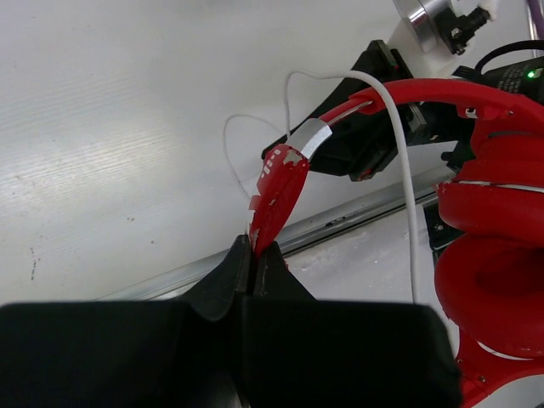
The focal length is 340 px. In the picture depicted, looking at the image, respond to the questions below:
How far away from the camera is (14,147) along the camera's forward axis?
0.380 m

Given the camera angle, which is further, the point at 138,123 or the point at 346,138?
the point at 138,123

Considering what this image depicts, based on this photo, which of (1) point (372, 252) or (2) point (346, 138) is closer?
(2) point (346, 138)

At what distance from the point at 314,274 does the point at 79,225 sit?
323mm

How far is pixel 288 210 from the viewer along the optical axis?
127mm

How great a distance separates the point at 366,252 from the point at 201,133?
0.990ft

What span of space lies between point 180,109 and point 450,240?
18.16 inches

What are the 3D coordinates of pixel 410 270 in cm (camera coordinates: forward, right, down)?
(54.1, 22.5, 10.4)

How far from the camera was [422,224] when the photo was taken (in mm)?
539

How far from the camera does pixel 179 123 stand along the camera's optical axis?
1.402 feet

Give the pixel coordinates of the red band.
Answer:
[277, 194]

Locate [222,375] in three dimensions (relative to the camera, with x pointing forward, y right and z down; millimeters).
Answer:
(62, -9, 32)

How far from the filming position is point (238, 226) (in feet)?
1.524

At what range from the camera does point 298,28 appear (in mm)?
456

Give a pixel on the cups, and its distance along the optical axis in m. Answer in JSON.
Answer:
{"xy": [498, 255], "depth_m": 0.171}

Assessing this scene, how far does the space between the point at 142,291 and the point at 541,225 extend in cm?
42.8

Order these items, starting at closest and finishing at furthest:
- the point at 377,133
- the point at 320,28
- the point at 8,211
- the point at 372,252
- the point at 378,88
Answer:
the point at 378,88 → the point at 377,133 → the point at 8,211 → the point at 320,28 → the point at 372,252

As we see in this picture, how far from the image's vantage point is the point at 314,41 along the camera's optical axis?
46.4 cm

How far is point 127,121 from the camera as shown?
1.346 feet
